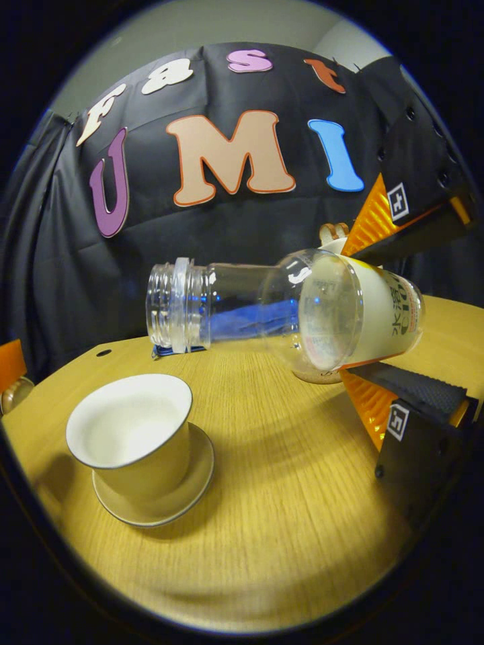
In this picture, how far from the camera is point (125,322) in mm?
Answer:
583 mm
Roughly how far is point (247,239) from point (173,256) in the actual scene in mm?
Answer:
236 mm
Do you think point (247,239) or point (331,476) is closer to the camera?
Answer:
Point (331,476)
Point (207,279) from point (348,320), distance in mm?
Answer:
72 mm
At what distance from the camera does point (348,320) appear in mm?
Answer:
84 mm
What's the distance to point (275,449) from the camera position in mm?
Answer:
140 mm
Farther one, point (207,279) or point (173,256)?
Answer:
Point (173,256)
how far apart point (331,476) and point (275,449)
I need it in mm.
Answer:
54 mm
